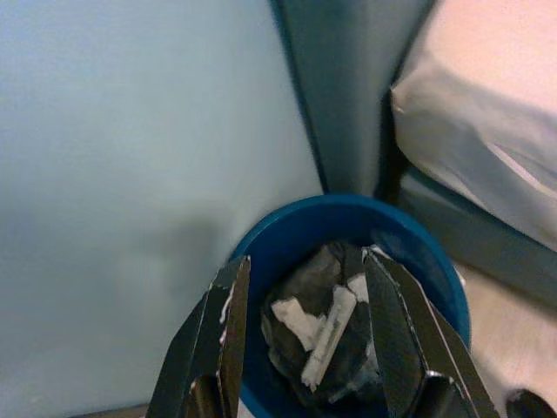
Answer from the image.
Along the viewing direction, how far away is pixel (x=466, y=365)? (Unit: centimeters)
The camera's distance to pixel (x=466, y=365) comes out to 7.0 cm.
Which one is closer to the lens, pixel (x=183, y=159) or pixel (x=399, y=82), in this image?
Of pixel (x=183, y=159) and pixel (x=399, y=82), the lower depth value goes to pixel (x=183, y=159).
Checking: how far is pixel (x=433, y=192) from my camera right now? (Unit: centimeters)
Relative to the camera, pixel (x=433, y=192) sits at a depth of 50.8 cm.
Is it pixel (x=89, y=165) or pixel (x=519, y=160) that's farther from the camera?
Given pixel (x=89, y=165) and pixel (x=519, y=160), the farther one from the lens is pixel (x=519, y=160).
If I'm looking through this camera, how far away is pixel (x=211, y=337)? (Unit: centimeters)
Pixel (x=211, y=337) sits 7.7 cm from the camera.
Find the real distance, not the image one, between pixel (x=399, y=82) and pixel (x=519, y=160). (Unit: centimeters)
distance from pixel (x=399, y=82) to pixel (x=519, y=160) is roughly 14.6 cm
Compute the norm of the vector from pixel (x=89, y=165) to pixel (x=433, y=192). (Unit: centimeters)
Straight-line distance, pixel (x=89, y=165) to pixel (x=433, y=192): 43.7 cm.
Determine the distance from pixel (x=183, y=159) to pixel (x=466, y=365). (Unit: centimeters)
The straight-line distance between pixel (x=183, y=159) and pixel (x=466, y=365) is 28.2 cm.
